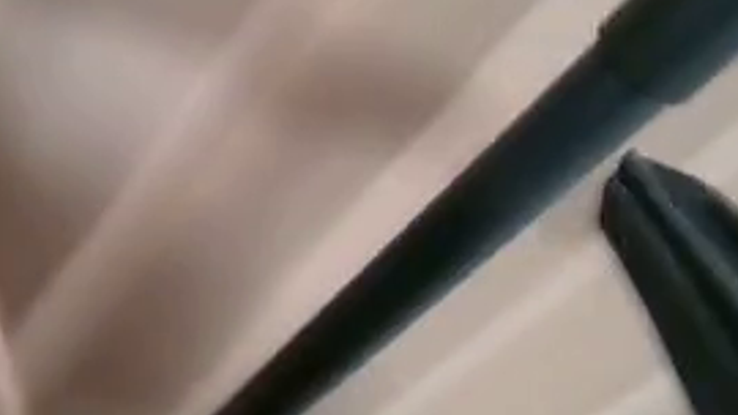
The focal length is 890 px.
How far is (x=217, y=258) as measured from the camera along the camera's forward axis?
697mm

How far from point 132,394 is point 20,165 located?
321mm

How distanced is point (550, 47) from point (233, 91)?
0.654 ft

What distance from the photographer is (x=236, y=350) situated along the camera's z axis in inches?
31.03

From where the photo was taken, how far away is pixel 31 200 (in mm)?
610

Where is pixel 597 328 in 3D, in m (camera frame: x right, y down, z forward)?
(0.192, 0.105, 0.806)

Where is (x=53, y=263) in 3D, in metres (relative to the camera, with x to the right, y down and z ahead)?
(-0.244, 0.044, 0.666)

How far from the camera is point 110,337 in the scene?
2.441 ft

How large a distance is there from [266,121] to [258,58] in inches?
2.22

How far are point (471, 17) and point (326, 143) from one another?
131mm

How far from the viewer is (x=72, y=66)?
52.3 centimetres

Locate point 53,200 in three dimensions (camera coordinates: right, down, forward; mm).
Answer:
(-224, -5, 613)

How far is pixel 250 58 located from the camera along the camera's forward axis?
0.545 m

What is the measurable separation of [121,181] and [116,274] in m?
0.110

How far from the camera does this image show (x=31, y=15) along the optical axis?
1.603ft

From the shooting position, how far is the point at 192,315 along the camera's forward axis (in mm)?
735

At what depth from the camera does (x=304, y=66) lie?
0.560 metres
